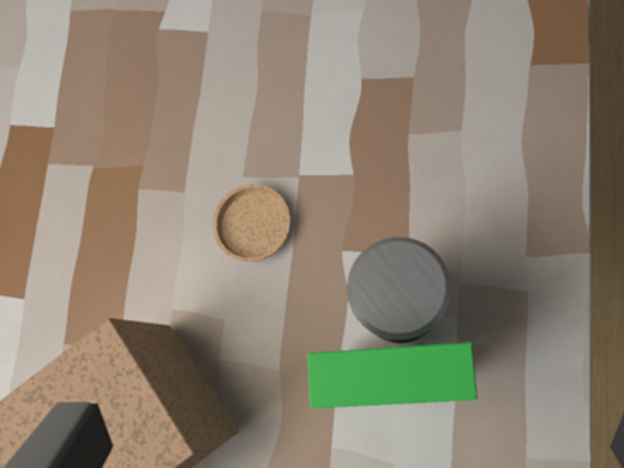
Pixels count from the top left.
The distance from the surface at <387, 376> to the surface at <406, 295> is 59 millimetres.
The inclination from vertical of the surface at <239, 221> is 90°.
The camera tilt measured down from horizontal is 72°.
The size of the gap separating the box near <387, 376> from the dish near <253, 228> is 107 millimetres.
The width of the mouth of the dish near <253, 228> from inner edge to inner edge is 65 millimetres.
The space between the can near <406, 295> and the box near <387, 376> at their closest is 5 millimetres.
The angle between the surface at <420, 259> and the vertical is 90°.
